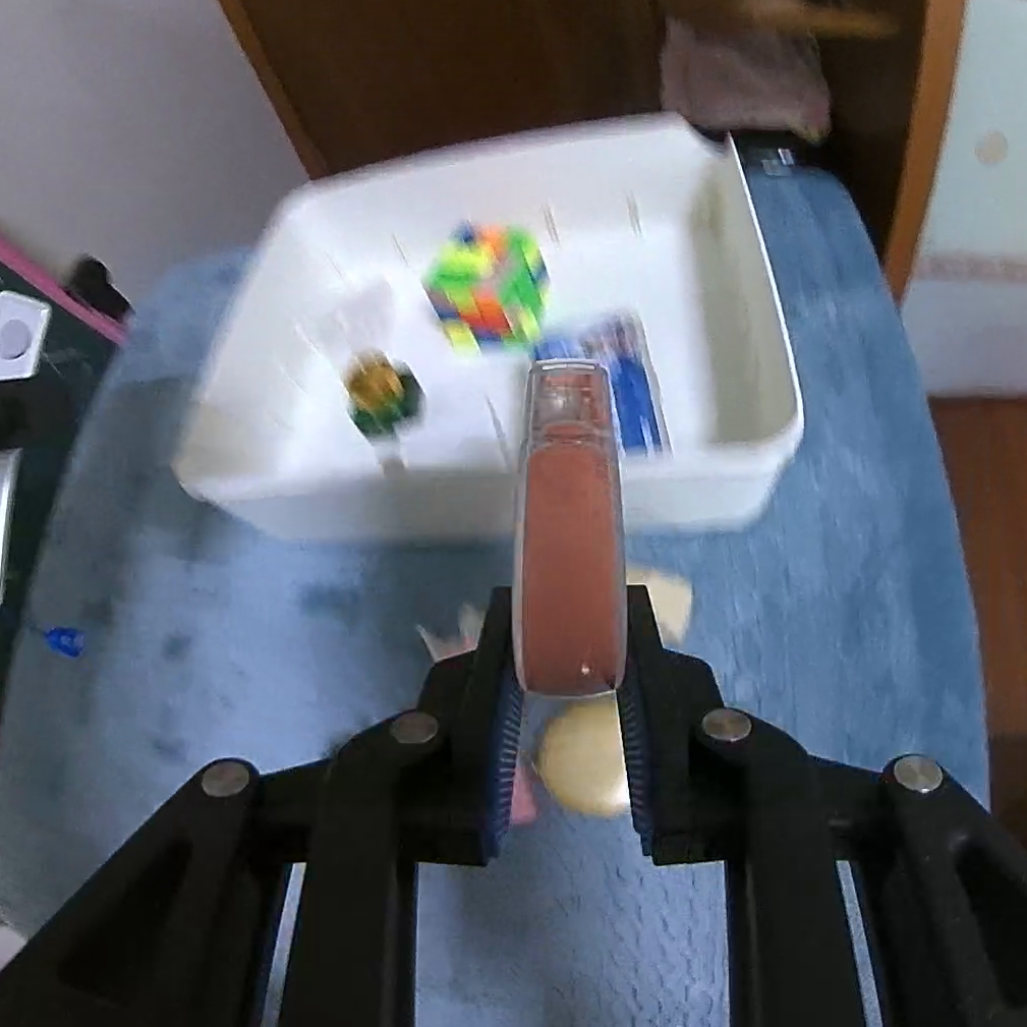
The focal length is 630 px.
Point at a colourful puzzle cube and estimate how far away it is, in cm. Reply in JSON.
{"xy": [491, 285], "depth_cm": 35.0}
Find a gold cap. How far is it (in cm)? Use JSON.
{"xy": [384, 392], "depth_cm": 34.9}
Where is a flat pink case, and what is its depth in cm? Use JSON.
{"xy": [569, 539], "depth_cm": 9.0}
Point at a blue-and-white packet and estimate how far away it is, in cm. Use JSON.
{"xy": [633, 387], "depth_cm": 28.4}
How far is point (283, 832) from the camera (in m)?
0.061
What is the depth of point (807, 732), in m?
0.246
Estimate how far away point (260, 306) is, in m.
0.366
